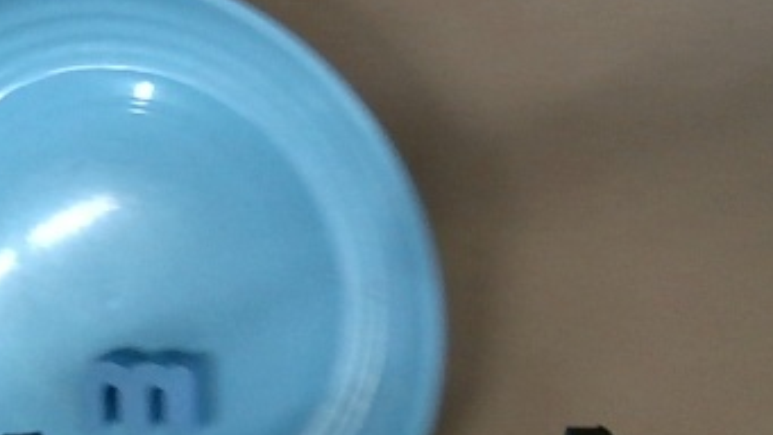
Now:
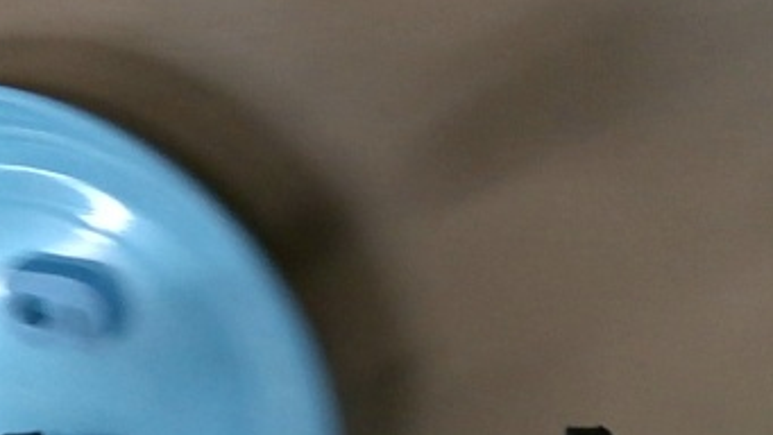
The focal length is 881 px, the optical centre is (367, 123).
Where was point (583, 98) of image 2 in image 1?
[678, 45]
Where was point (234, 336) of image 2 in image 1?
[331, 248]
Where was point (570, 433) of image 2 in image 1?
on the gripper
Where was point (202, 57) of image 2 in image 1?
out of view
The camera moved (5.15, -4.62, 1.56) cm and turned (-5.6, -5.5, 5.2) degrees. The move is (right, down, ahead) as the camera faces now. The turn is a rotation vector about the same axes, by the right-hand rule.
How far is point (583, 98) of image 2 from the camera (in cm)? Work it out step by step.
Same point in image 1: (678, 45)
Lens distortion: small
Corrected for the turn = (678, 45) rotated by (5.6, 5.5, -5.2) degrees = (769, -81)
Parallax in x = 769 - 583 = 186 px
Pixels from centre = 769 - 367 = 402 px
Depth = (focal length * move right - pixels from centre * move ahead) / parallax = (881 * 5.15 - 402 * 1.56) / 186 = (4537.15 - 627.12) / 186 = 3910.03 / 186 = 21.0 cm
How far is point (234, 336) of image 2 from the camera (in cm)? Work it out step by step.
Same point in image 1: (331, 248)
Lens distortion: small
Corrected for the turn = (331, 248) rotated by (5.6, 5.5, -5.2) degrees = (423, 160)
Parallax in x = 423 - 234 = 189 px
Pixels from centre = 423 - 367 = 56 px
Depth = (focal length * move right - pixels from centre * move ahead) / parallax = (881 * 5.15 - 56 * 1.56) / 189 = (4537.15 - 87.36) / 189 = 4449.79 / 189 = 23.5 cm
